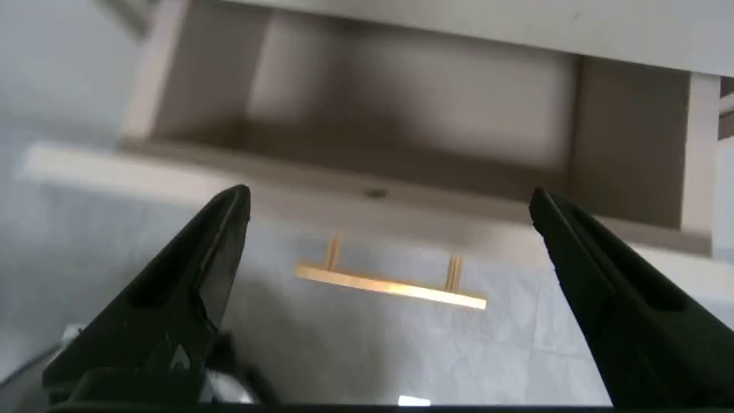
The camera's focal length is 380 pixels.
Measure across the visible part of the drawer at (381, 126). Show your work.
Physical size ≈ 33.7 cm
Opposite edges: (133, 91), (713, 173)
Apparent size = √((713 - 133)² + (173 - 91)²) = 586 px
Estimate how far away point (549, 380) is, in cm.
64.4
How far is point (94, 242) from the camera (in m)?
0.70
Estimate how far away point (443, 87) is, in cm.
34.4
